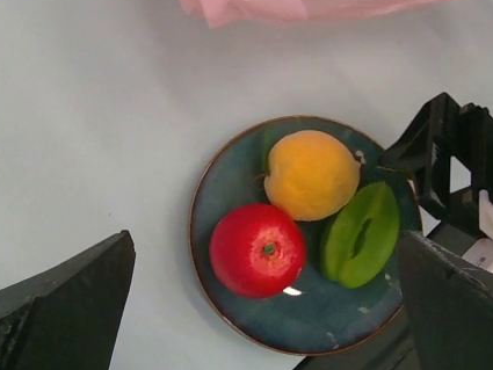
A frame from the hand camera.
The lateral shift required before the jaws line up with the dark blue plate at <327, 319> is 0.055 m to the right.
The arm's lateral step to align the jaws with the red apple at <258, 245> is 0.006 m to the left.
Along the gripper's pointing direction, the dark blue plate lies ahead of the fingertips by 0.086 m.
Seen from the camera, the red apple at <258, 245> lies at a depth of 0.343 m.
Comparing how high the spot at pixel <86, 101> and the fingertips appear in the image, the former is higher.
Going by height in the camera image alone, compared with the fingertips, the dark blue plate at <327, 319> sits lower.
